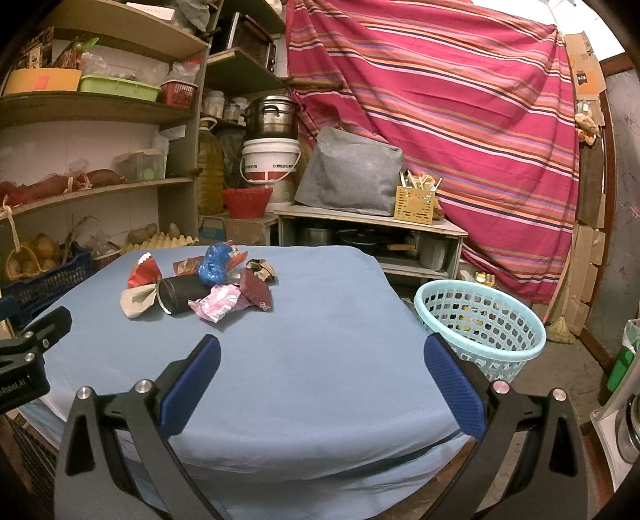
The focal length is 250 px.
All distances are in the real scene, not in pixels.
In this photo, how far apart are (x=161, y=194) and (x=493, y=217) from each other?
5.528ft

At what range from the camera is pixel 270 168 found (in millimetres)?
1110

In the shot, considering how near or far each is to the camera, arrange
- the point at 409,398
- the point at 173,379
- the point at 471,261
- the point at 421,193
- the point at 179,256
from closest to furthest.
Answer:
the point at 173,379 → the point at 409,398 → the point at 179,256 → the point at 421,193 → the point at 471,261

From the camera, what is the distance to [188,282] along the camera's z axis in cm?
34.6

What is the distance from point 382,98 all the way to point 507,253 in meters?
1.09

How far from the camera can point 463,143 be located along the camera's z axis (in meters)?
1.01

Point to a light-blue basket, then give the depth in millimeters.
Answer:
[480, 326], 439 millimeters

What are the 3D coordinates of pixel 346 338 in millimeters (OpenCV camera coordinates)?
(33, 100, 312)

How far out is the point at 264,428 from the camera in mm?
175

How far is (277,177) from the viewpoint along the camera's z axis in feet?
3.72

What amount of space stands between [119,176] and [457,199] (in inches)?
57.88

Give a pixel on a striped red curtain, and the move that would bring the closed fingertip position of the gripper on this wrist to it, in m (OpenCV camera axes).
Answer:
(460, 100), offset (0.735, -0.891, 0.806)

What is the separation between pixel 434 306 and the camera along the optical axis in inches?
17.73

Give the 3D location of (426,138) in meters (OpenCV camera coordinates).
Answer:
(0.530, -0.627, 1.048)

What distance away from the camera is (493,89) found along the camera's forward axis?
2.693ft

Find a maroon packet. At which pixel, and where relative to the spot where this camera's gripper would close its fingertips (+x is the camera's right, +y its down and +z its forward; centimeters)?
[256,288], offset (-10.4, 0.5, 25.3)

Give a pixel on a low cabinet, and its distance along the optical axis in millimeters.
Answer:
[372,236], 1049 millimeters

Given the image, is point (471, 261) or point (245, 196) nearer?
point (245, 196)

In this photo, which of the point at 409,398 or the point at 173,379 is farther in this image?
the point at 409,398

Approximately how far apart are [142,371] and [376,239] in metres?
0.97

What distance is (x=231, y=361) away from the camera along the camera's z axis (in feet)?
0.84
